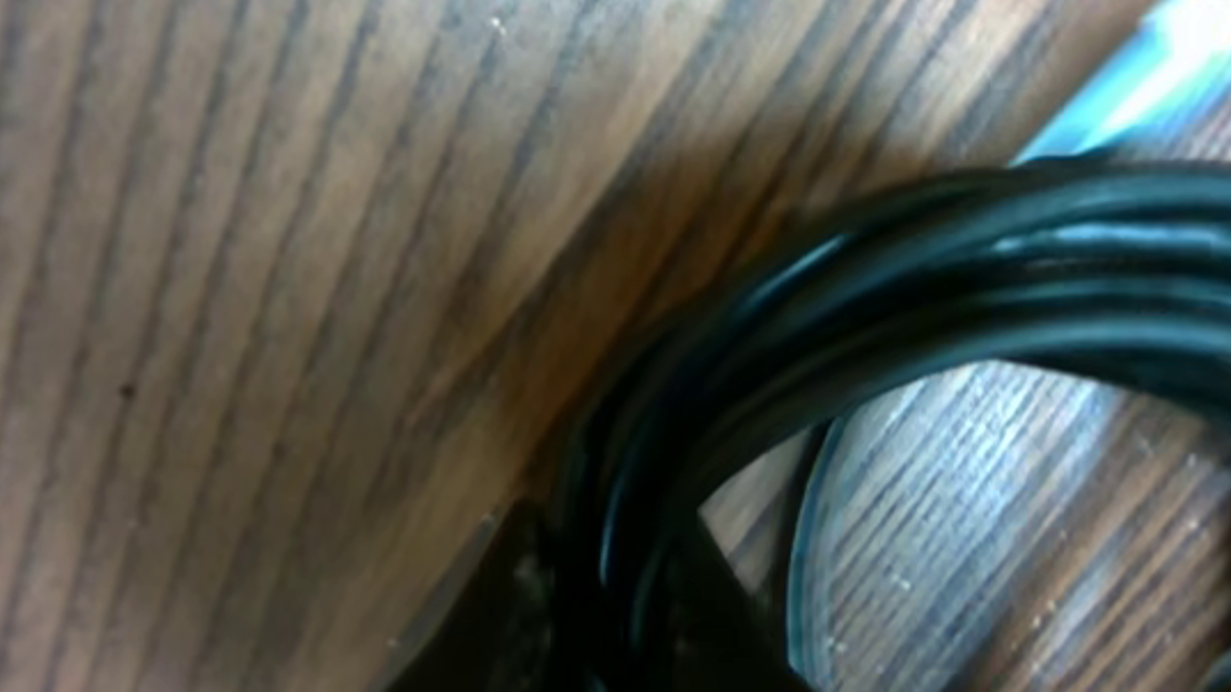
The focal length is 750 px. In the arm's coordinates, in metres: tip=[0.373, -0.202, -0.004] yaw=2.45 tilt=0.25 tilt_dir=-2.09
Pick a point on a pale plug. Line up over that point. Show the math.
Pale plug: pixel (1218, 17)
Spot straight below the gripper: (618, 543)
Gap right in the picture: about 0.067 m
Gap up in the picture: about 0.065 m
Picture right, in the arm's axes = (cos(yaw), sin(yaw)) = (cos(2.45), sin(2.45)) = (-0.770, 0.638)
Picture up, in the arm's axes = (-sin(yaw), cos(yaw)) = (-0.638, -0.770)
Move = gap right * picture right + gap up * picture up = 0.067 * (-0.770, 0.638) + 0.065 * (-0.638, -0.770) = (-0.093, -0.007) m
Target = tip + move = (0.373, -0.202) + (-0.093, -0.007) = (0.280, -0.209) m
Length of the move = sqrt((-0.093)^2 + (-0.007)^2) = 0.093 m
Already lined up (within 0.02 m)? 0.093 >= 0.02, so no
